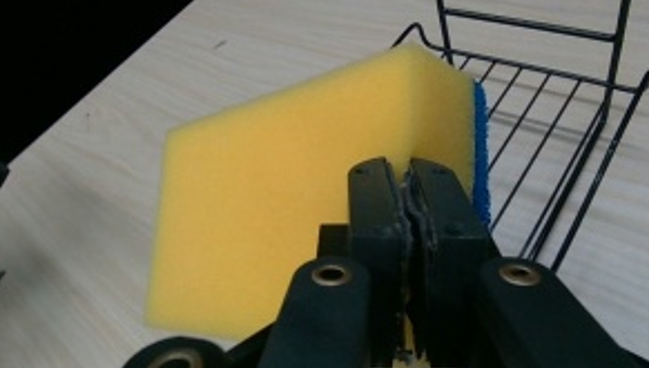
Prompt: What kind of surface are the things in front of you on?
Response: They are on a pale surface with a wood-grain look.

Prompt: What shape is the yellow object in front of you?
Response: It is a roughly rectangular block with flat sides.

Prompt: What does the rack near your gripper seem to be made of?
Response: It seems to be made of thin black metal wire.

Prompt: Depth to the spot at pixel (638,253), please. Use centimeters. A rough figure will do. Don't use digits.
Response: Twenty-three centimetres

